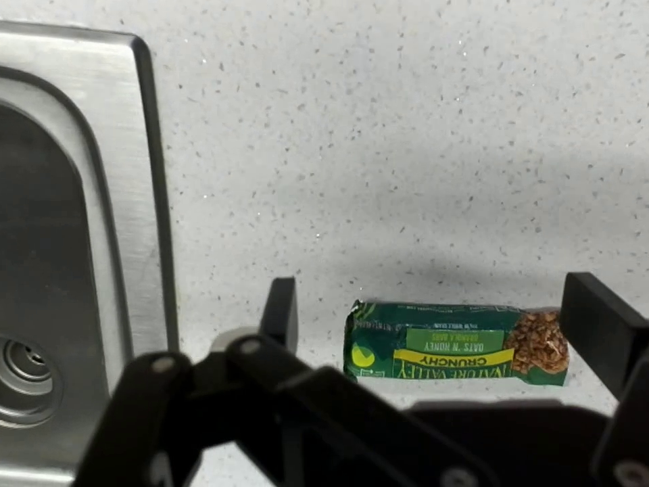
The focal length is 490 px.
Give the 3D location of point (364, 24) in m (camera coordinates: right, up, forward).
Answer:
(0.019, 0.106, 0.237)

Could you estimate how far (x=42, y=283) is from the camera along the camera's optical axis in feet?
1.029

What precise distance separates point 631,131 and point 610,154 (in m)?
0.014

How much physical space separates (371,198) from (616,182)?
129 millimetres

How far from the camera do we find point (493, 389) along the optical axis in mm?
307

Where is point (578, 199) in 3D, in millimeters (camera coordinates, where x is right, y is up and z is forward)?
(135, 24, 260)

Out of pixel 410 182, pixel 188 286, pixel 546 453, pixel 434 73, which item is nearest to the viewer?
pixel 546 453

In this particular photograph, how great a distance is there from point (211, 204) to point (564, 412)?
0.724 ft

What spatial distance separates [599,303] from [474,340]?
0.137 meters

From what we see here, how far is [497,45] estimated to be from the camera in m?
0.235

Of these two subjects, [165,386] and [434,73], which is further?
[434,73]

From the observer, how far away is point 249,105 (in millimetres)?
255

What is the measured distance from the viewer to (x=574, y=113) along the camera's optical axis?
0.802 ft

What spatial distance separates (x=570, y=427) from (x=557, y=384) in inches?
8.73

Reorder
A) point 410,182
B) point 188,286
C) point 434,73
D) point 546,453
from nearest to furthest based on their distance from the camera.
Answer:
point 546,453 → point 434,73 → point 410,182 → point 188,286

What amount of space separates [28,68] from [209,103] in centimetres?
9.2

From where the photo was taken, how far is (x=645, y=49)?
0.231 meters

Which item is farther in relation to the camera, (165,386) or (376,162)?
(376,162)

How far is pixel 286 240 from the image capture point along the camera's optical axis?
28.1 cm

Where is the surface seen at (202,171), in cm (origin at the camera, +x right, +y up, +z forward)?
(-6.6, 3.9, 27.0)

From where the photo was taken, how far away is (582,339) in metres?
0.147

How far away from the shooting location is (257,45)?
9.60 inches
